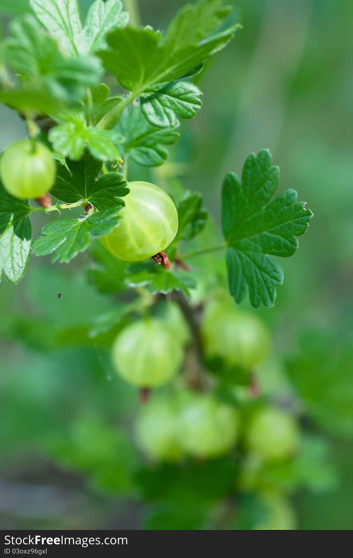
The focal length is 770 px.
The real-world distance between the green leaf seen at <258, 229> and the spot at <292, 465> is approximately 10 centimetres.
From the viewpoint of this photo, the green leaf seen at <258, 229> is 16 centimetres away.
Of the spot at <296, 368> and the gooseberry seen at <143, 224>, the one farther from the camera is the spot at <296, 368>.
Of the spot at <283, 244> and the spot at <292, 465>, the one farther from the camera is the spot at <292, 465>.
